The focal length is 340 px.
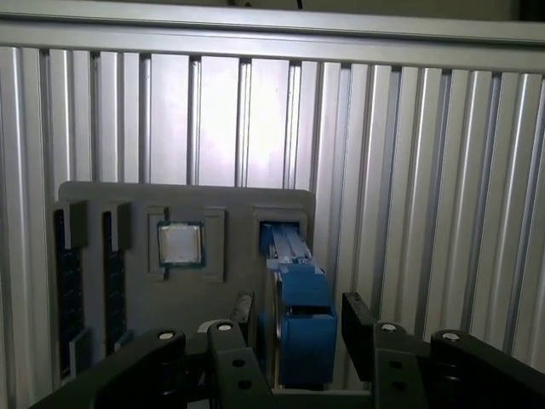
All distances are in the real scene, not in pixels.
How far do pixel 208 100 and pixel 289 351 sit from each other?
205 millimetres

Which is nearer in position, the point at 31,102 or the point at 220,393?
the point at 220,393

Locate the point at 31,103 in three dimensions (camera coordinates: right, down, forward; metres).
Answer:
(-0.193, -0.084, 0.266)

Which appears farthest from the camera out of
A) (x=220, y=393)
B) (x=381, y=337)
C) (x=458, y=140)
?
(x=458, y=140)

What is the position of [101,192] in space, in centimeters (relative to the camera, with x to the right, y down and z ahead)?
(-13.6, -1.3, 26.6)

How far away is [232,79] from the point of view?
0.864 ft

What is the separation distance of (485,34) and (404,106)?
0.265 ft

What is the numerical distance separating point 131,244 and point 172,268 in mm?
38

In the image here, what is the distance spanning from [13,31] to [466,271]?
413mm

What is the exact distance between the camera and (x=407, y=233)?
28.0 centimetres

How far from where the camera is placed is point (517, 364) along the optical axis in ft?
0.29

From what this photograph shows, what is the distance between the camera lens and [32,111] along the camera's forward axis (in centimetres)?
26.6

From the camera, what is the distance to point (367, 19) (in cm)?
25.6

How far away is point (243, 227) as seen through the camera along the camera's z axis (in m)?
0.27

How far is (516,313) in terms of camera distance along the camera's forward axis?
0.29 m

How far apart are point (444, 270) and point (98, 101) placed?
1.041 ft

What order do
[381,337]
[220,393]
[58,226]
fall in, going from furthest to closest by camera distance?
1. [58,226]
2. [381,337]
3. [220,393]

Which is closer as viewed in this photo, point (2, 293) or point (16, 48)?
point (16, 48)

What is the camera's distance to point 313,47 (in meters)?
0.26

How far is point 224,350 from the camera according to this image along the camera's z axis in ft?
0.30

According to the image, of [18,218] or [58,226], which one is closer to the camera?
[58,226]

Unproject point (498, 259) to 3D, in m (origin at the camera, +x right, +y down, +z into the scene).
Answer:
(0.191, 0.043, 0.282)

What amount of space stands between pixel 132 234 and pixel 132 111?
9.8cm
